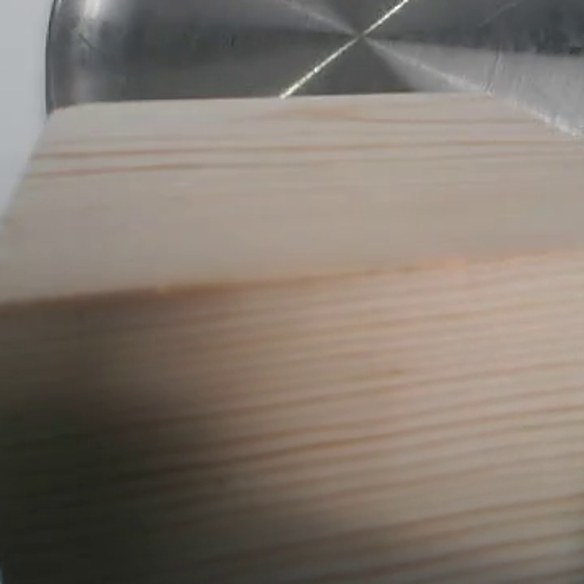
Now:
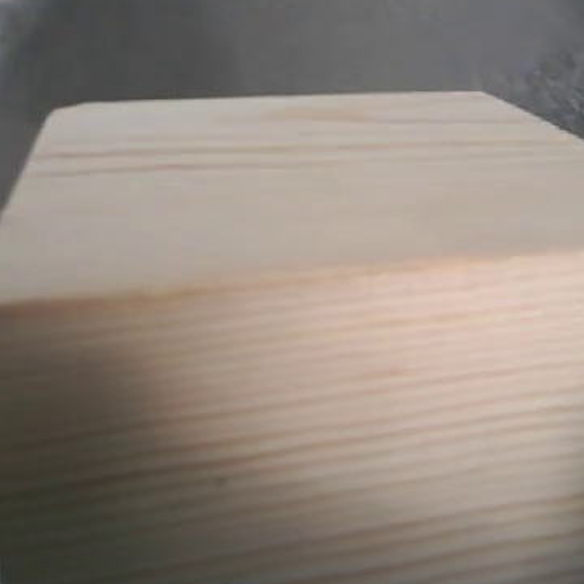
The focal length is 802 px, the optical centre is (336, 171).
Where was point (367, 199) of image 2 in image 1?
moved
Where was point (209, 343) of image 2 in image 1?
moved
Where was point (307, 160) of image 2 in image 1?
moved
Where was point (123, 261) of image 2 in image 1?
moved
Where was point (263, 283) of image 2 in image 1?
moved
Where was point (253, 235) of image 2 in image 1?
moved
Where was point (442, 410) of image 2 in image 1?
moved
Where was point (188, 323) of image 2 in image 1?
moved
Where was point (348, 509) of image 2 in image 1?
moved
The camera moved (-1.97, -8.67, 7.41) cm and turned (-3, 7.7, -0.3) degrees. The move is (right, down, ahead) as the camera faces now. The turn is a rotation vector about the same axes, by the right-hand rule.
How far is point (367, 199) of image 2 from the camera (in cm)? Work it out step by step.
Match in image 1: it moved, so can't triangulate
Estimated depth ≈ 8.1 cm
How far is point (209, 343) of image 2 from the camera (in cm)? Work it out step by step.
Match in image 1: it moved, so can't triangulate
Estimated depth ≈ 6.4 cm
